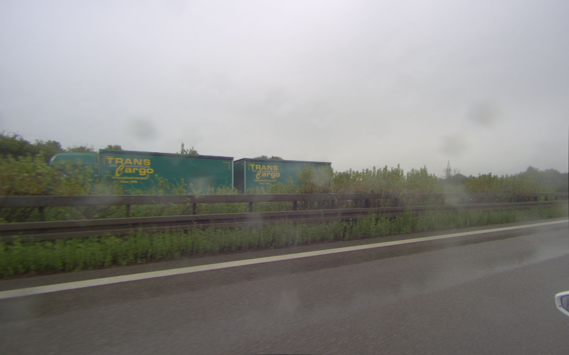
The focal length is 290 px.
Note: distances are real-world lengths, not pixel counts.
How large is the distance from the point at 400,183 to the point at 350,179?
322 centimetres

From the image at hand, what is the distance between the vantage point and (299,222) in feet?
23.7

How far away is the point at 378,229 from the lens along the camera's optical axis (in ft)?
27.2

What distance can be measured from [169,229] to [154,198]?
668mm

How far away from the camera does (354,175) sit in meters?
8.96

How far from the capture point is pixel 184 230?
6.04 metres

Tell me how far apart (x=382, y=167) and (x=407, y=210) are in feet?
4.85

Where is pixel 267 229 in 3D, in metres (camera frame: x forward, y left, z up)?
(6.79, 0.45, -1.12)

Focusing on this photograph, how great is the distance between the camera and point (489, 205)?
12169mm

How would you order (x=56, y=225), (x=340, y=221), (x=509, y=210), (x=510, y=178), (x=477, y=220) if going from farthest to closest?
1. (x=510, y=178)
2. (x=509, y=210)
3. (x=477, y=220)
4. (x=340, y=221)
5. (x=56, y=225)

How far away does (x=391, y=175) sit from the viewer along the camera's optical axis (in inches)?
366

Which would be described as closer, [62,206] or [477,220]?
[62,206]

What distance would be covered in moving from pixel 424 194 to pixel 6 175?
1108 centimetres

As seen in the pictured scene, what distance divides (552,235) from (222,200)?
9241mm

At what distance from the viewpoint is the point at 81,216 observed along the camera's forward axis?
17.7 feet

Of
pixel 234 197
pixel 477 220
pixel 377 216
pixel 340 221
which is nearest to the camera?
pixel 234 197

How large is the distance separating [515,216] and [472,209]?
3.02 meters

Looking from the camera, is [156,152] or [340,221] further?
[156,152]

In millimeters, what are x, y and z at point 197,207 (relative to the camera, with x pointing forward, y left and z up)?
(6505, 1986, -600)

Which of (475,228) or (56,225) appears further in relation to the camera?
(475,228)

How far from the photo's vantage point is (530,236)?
7.97m

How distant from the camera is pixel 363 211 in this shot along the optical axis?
8.47m

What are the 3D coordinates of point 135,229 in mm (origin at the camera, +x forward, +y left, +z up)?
(5420, 2799, -897)
